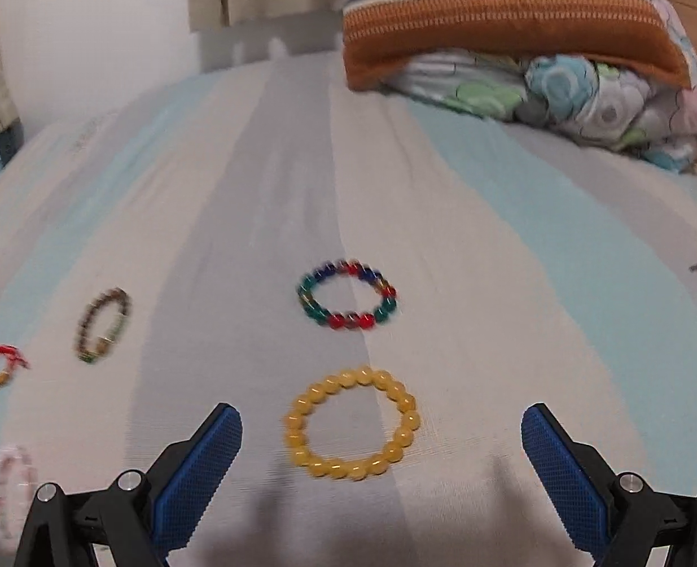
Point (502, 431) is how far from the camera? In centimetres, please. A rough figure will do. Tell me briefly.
Seen from the camera, point (502, 431) lies at a depth of 16 cm.
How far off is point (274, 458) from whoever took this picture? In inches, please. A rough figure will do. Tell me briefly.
Looking through the camera, point (274, 458) is about 6 in away.
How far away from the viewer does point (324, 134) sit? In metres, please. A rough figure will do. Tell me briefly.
The camera is separated from point (324, 134) by 0.48 m.
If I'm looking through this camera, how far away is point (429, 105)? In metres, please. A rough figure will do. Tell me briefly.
The distance from the camera to point (429, 105) is 0.61 m.
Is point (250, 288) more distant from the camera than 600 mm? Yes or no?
No
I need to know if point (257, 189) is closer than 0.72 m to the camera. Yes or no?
Yes
